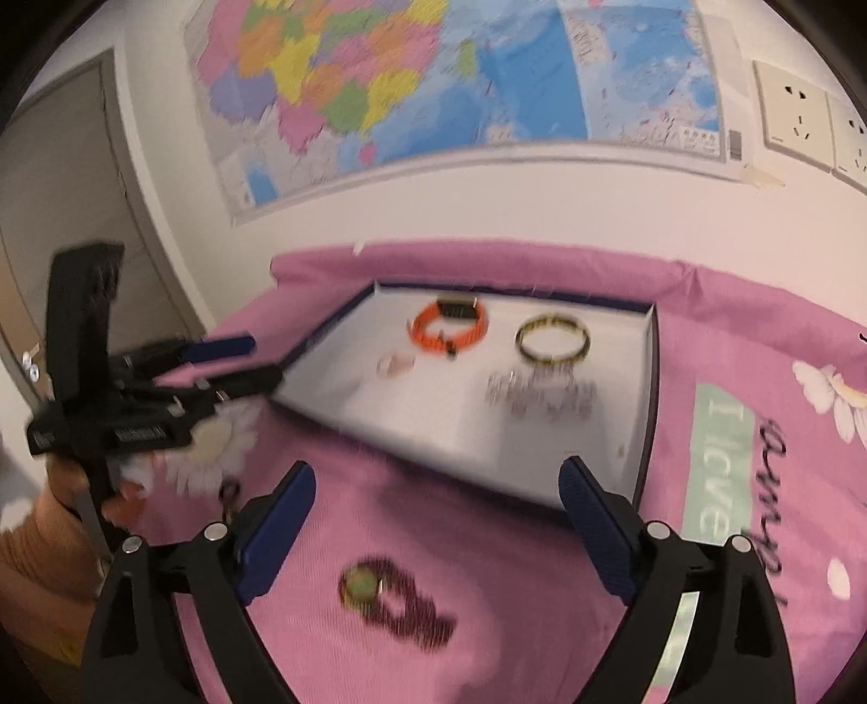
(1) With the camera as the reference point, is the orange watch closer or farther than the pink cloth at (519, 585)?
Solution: Farther.
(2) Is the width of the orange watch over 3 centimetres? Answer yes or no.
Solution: Yes.
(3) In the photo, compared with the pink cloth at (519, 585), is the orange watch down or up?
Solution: Up.
